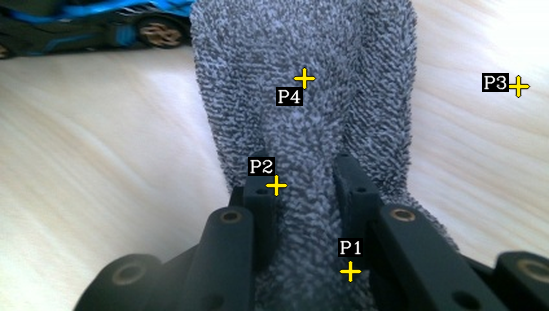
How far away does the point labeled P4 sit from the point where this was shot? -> about 9.4 cm
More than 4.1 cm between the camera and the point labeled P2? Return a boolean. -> true
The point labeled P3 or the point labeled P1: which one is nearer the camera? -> the point labeled P1
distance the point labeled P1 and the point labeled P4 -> about 6.1 cm
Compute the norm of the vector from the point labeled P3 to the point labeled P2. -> about 13.0 cm
